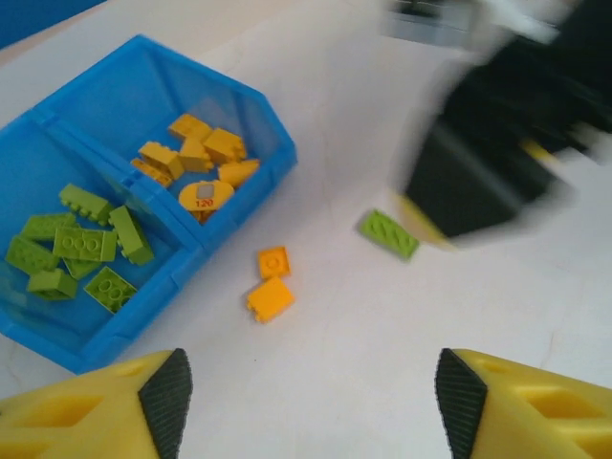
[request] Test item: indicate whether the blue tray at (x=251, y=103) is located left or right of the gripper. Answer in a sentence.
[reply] Relative to my fingers, the blue tray at (x=251, y=103) is on my left.
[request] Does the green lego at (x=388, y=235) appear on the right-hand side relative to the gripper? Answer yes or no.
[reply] yes
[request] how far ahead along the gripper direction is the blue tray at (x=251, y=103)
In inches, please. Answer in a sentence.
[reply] The fingertips would draw level with the blue tray at (x=251, y=103) after a forward move of 13.7 inches.
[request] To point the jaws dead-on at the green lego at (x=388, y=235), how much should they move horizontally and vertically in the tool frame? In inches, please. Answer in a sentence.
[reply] Aligning the claw with the green lego at (x=388, y=235) in the gripper's frame takes 3.4 inches to the right and 4.4 inches down.
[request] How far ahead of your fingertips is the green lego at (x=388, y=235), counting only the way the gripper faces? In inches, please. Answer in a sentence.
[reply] The remaining forward travel before the fingers are even with the green lego at (x=388, y=235) is 11.7 inches.
